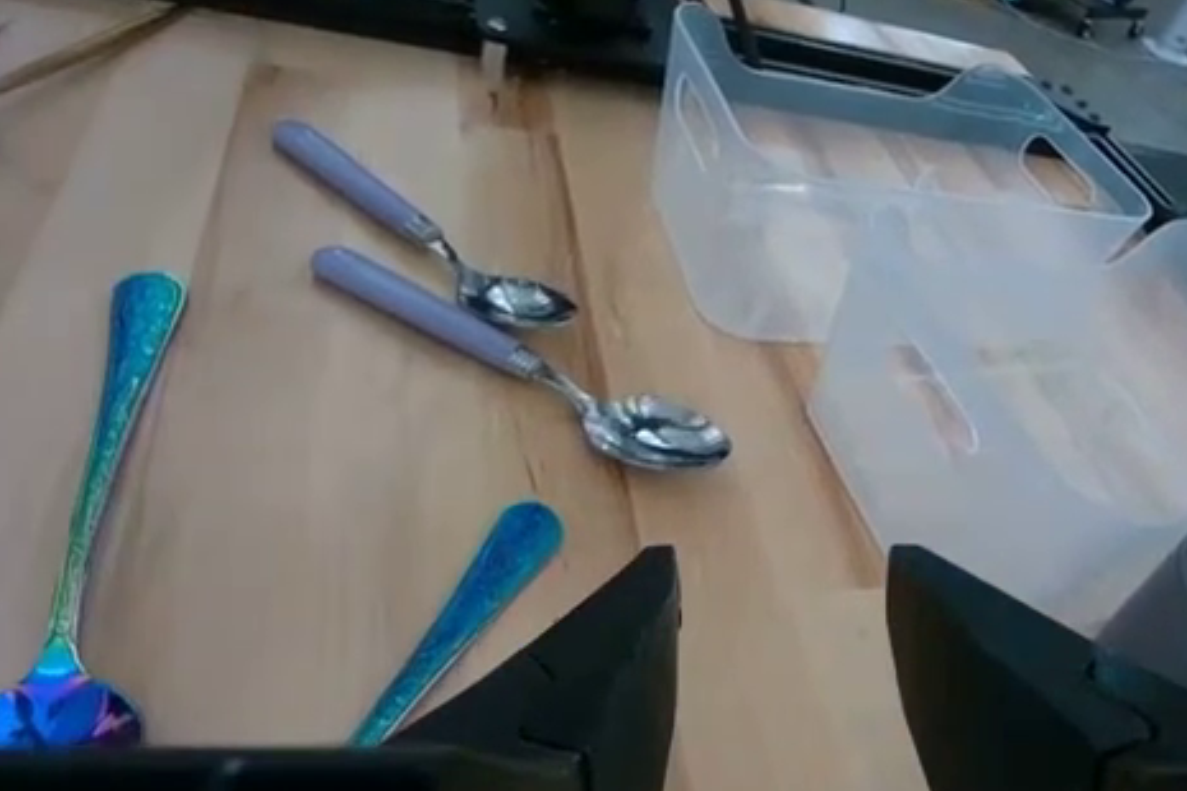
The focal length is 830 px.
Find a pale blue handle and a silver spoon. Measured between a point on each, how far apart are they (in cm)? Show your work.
Pale blue handle: at (527, 534), depth ≈ 24.6 cm
Silver spoon: at (652, 432), depth ≈ 27.4 cm
Gap across the image ≈ 4.6 cm
Depth gap = 27.4 − 24.6 = 2.8 cm
Straight-line distance = √(gap across the image² + depth gap²) = √(4.6² + 2.8²) = 5.4 cm
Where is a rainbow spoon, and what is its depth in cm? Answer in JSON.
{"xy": [62, 710], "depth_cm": 17.3}
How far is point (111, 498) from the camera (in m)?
0.218
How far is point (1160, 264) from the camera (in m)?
0.365
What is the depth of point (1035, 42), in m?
3.550
